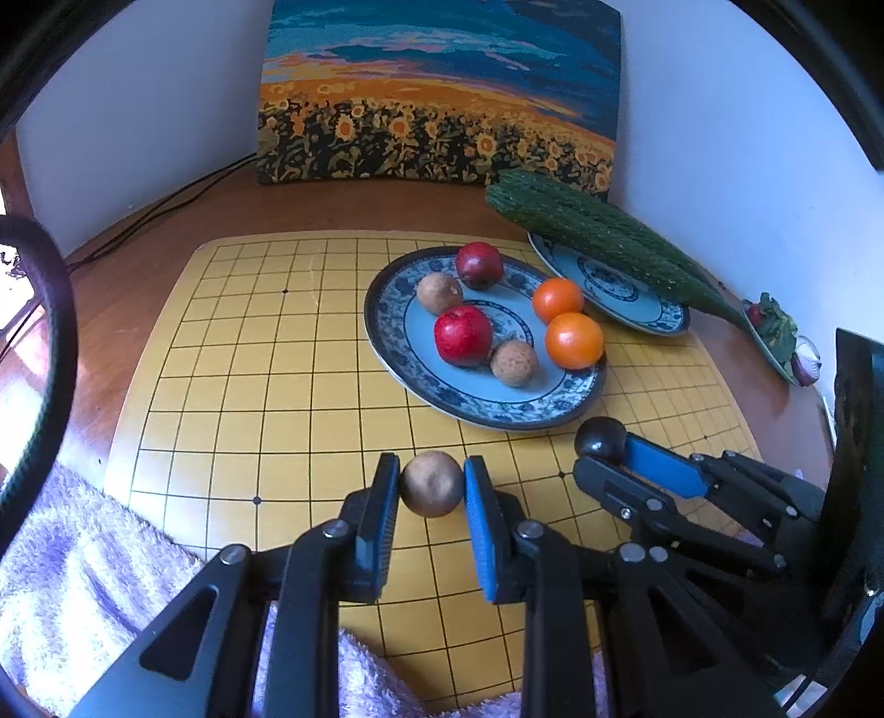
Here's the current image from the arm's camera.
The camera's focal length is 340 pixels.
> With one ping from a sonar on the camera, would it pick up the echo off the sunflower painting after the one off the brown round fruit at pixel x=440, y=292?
Yes
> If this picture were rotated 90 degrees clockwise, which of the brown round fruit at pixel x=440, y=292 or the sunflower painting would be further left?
The brown round fruit
